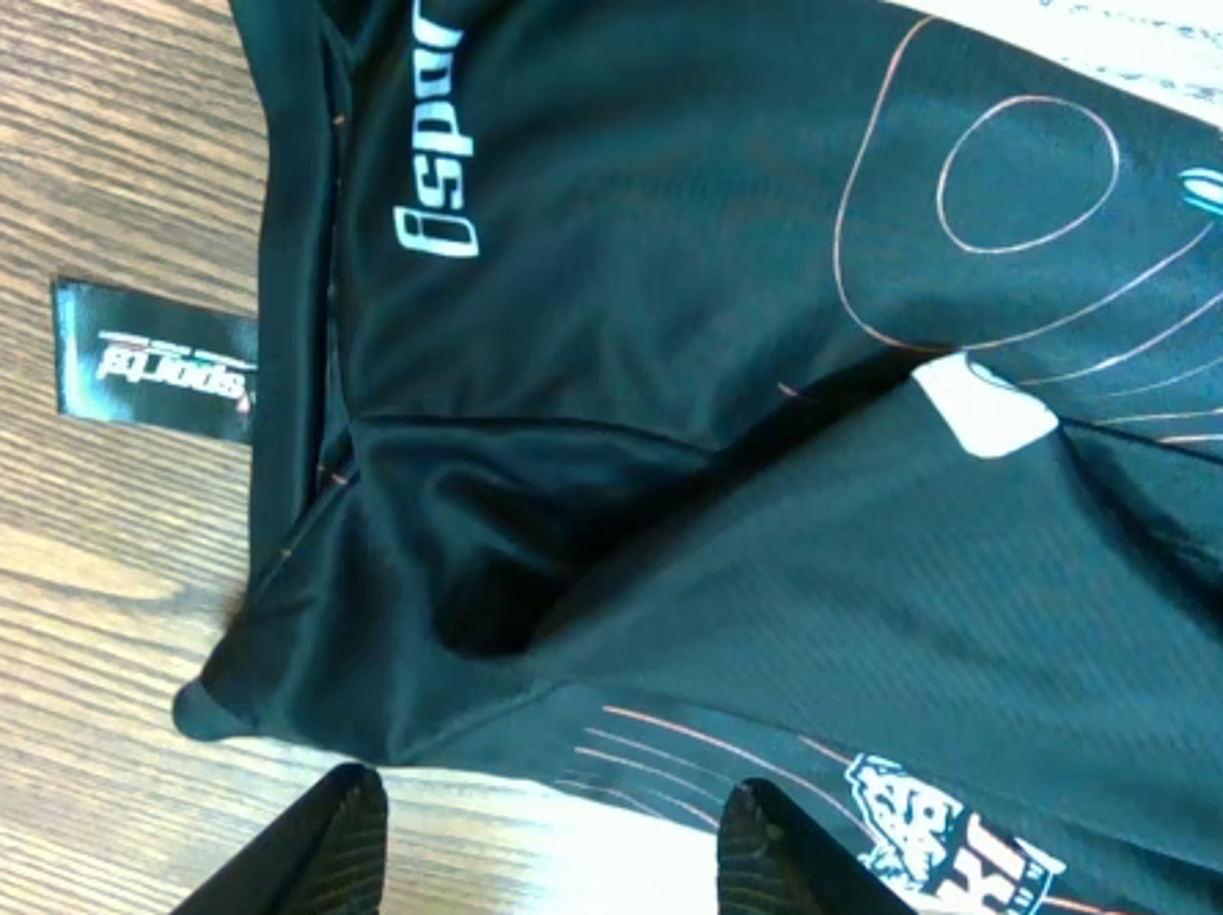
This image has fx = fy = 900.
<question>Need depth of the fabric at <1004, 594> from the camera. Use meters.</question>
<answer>~0.175 meters</answer>
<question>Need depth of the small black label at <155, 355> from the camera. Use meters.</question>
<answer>~0.189 meters</answer>
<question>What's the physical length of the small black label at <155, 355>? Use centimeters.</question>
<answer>~4.4 centimeters</answer>
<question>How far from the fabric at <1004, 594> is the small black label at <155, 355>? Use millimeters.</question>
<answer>~181 millimeters</answer>
